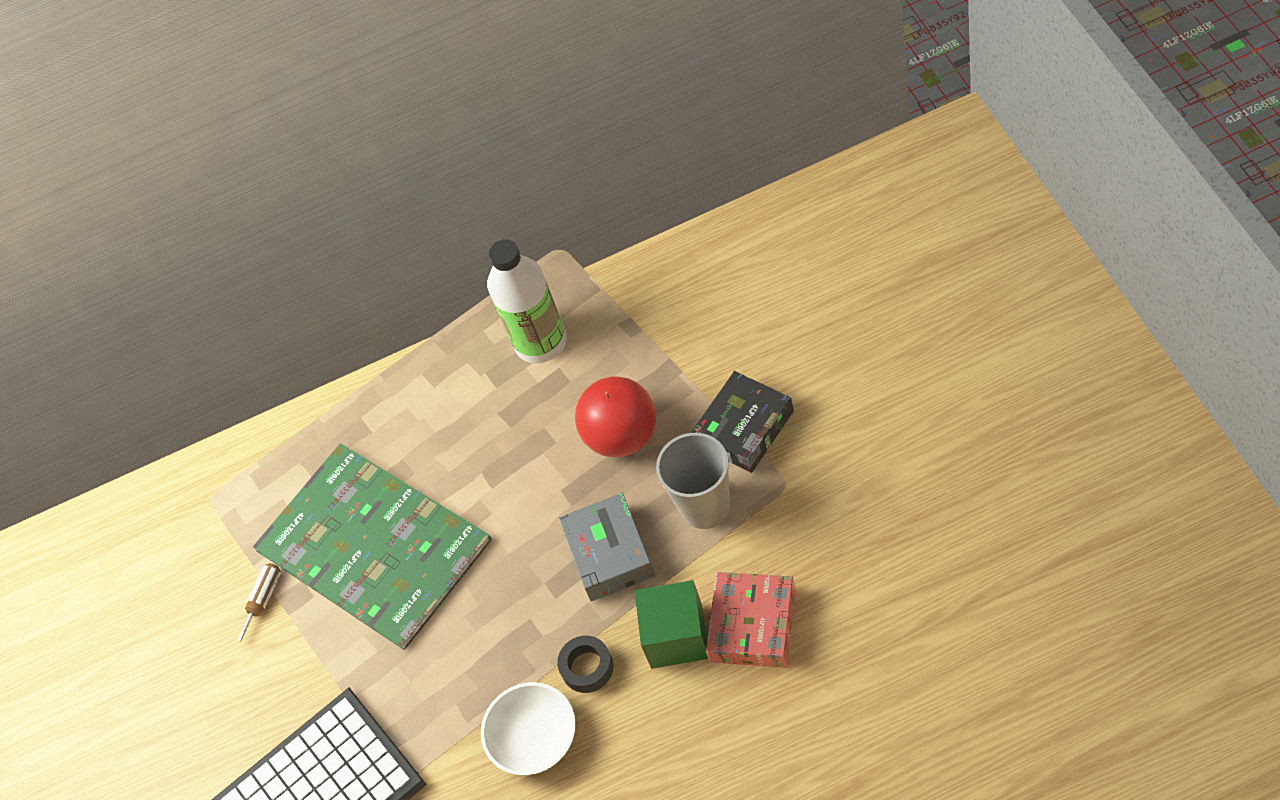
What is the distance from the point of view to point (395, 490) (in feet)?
6.048

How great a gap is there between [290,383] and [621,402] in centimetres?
67.3

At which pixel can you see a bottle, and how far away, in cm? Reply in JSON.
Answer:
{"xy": [525, 304], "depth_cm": 181.3}

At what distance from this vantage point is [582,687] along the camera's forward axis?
1.690 m

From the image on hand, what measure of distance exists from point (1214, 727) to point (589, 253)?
1.058 m

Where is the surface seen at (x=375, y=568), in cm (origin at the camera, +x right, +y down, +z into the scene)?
(-26.9, 17.1, 180.0)

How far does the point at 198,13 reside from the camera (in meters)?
1.775

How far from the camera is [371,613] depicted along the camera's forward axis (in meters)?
1.775

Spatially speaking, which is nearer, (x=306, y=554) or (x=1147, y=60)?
(x=306, y=554)

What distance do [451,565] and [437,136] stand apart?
1.764 feet

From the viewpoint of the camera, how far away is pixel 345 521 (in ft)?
6.020

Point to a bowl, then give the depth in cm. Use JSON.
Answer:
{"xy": [528, 728], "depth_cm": 169.1}

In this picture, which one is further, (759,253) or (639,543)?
(759,253)

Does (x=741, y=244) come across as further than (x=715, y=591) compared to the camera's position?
Yes

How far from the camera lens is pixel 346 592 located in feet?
5.879

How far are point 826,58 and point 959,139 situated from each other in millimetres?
305

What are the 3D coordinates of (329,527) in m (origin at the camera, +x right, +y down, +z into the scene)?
(-0.321, 0.132, 1.835)

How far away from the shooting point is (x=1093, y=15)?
162.5 centimetres

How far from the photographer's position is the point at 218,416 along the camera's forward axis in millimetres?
2283
